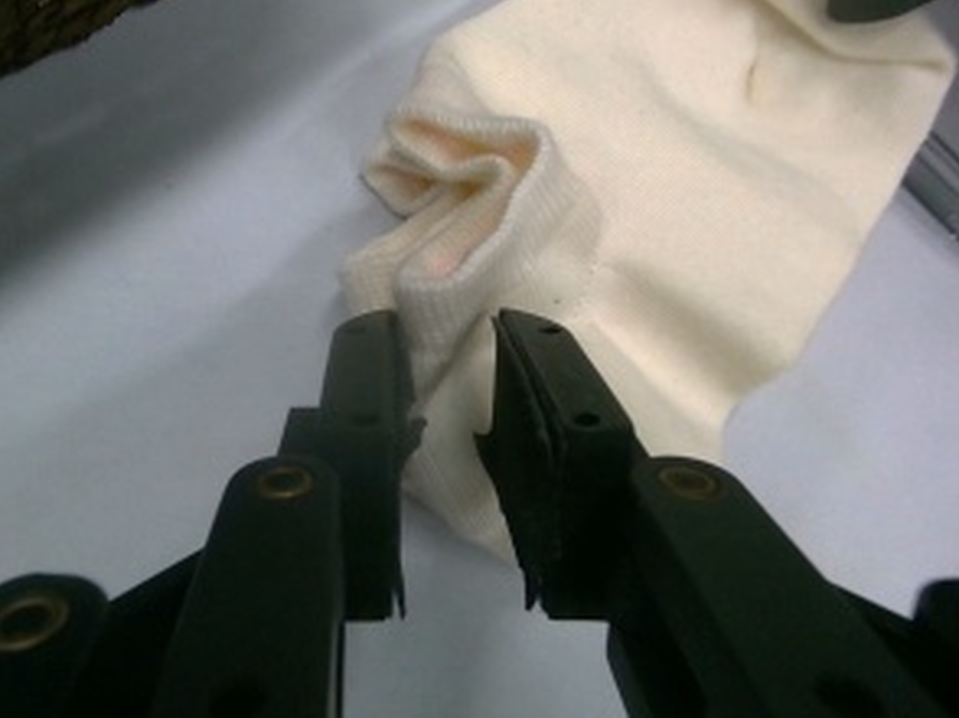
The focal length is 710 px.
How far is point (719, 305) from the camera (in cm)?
12.3
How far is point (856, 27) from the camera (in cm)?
14.0
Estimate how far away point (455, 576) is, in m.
0.115
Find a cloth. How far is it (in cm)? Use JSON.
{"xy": [654, 135], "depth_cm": 13.7}
